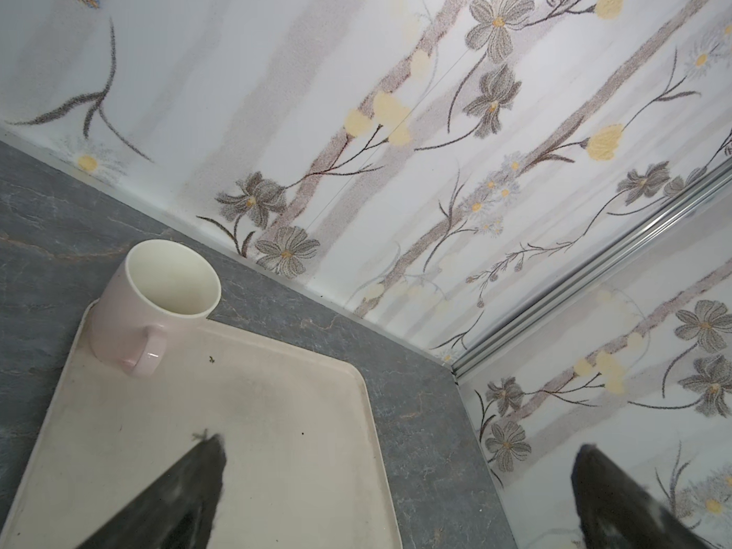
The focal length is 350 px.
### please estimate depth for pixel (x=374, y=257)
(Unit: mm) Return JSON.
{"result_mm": 673}

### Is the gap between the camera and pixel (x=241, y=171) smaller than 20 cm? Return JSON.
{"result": false}

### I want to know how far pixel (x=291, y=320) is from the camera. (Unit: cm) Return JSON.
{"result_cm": 56}

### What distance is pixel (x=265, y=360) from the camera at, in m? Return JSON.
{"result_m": 0.47}

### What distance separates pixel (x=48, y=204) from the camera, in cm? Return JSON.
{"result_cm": 40}

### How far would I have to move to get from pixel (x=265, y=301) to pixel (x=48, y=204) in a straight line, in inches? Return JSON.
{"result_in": 10}

